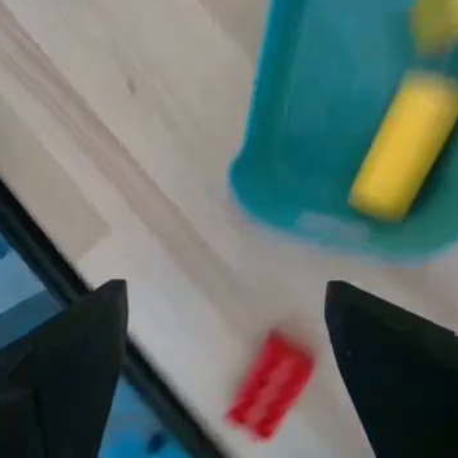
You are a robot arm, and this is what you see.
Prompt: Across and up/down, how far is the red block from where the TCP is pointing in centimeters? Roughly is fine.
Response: You'd go 4 cm right and 12 cm down.

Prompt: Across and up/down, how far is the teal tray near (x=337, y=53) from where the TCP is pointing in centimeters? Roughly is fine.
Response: You'd go 7 cm right and 6 cm up.

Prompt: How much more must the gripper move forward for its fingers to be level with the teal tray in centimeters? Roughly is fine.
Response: About 14 cm.

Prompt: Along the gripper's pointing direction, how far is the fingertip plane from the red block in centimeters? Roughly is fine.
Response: Roughly 11 cm ahead of the tips.

